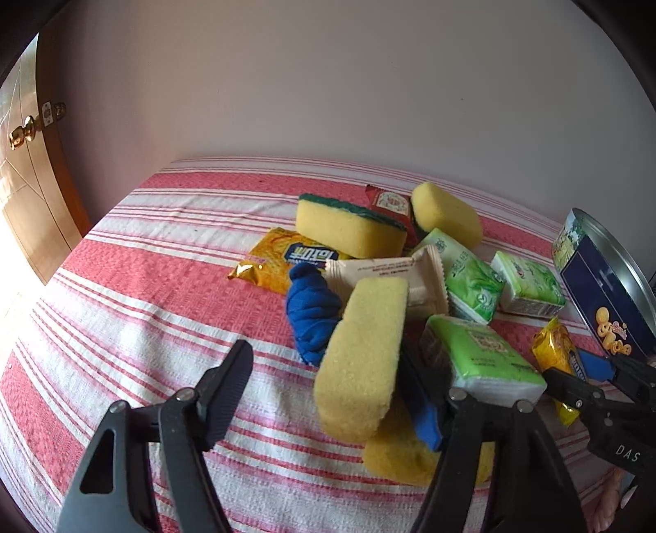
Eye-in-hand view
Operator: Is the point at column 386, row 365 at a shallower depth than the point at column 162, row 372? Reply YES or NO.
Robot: YES.
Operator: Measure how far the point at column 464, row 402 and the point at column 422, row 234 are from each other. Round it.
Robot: Estimated: 15 cm.
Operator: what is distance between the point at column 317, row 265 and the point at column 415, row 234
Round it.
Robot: Roughly 9 cm.
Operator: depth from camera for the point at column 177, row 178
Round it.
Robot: 27 cm from the camera.
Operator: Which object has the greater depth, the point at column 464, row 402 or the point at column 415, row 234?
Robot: The point at column 415, row 234 is the farther one.
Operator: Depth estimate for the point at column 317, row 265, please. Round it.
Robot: 15 cm from the camera.
